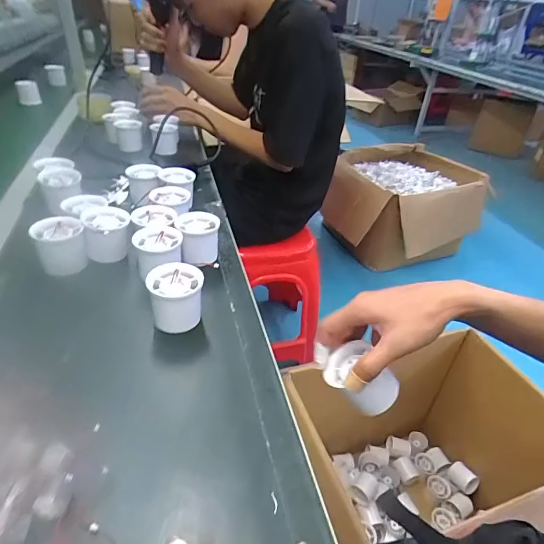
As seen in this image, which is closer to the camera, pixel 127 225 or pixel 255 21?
pixel 127 225

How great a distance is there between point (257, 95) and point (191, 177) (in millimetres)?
428

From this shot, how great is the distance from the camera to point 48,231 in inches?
18.20

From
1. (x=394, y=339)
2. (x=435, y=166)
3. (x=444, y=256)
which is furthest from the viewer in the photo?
(x=435, y=166)

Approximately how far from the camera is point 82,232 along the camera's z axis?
1.506ft

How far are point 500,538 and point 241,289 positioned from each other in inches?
14.84

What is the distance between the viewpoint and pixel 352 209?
1735mm

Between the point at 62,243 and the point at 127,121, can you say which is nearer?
the point at 62,243

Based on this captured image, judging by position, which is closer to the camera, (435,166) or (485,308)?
(485,308)

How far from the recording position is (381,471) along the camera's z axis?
3.313 feet

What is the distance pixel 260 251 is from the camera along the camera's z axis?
106.5 cm

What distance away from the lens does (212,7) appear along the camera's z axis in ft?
2.692

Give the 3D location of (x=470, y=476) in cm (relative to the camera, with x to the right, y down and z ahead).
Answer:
(50.2, 51.8, 97.1)

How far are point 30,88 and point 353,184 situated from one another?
3.914 ft

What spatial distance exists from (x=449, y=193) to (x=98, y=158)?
1.466 meters

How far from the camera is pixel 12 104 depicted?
1.083m

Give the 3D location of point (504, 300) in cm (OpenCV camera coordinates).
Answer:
(20.7, 2.6, 34.1)

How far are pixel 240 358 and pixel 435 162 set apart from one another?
225.8cm

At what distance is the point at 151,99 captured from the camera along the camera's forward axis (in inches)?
37.98

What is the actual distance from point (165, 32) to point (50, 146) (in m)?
0.389

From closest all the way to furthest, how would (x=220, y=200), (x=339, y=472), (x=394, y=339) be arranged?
1. (x=394, y=339)
2. (x=220, y=200)
3. (x=339, y=472)

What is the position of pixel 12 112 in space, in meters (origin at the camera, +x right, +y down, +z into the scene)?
(-0.738, -0.453, 1.092)

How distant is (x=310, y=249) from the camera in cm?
111.3
